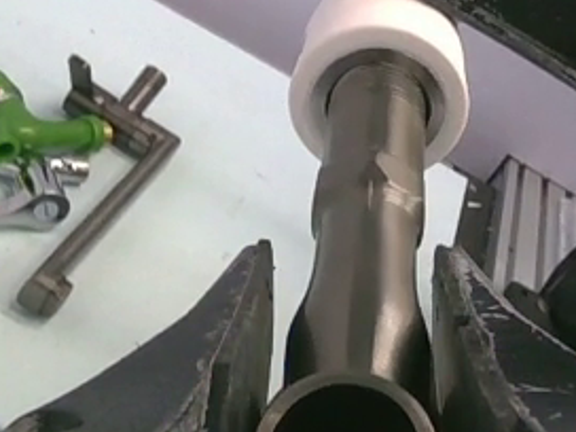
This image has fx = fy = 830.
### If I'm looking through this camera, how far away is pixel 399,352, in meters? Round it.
0.11 m

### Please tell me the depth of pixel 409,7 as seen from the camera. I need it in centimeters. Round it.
17 cm

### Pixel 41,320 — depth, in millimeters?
492 mm

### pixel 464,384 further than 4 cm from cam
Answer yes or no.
yes

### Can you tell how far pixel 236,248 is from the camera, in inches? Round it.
24 in

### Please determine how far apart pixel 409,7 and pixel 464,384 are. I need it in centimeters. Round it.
11 cm

